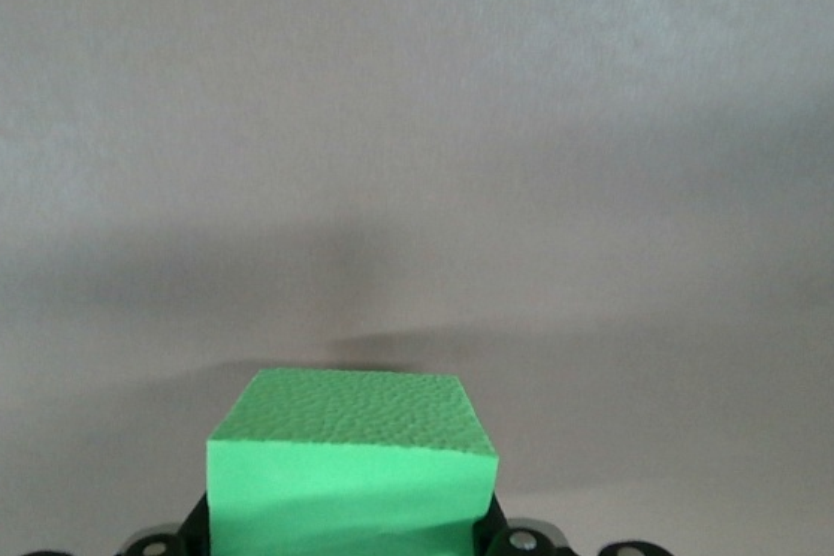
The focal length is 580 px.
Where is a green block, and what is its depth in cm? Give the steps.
Location: (351, 476)
Opposite edges: (208, 500), (489, 500)
Apparent size = 489 - 208 = 281 px
True size: about 6.0 cm
Distance = focal length * true size / apparent size = 580 * 6.0 / 281 = 12.4 cm
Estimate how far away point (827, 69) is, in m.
0.187
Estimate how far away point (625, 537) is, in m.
0.224
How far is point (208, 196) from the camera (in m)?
0.193
